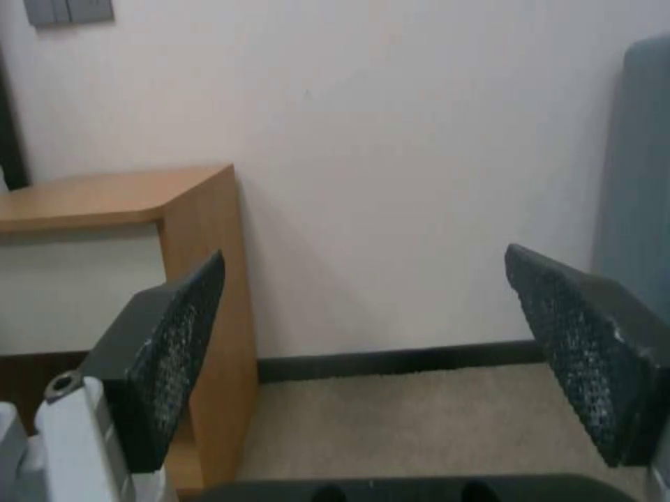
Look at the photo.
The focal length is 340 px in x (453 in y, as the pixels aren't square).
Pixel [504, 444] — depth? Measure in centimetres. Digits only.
71.2

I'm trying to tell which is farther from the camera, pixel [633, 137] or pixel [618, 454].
pixel [633, 137]

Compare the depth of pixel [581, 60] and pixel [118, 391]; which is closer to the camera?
pixel [118, 391]

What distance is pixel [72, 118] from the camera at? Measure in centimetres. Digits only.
74.7

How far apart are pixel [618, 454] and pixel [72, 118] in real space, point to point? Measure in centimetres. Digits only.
96.9

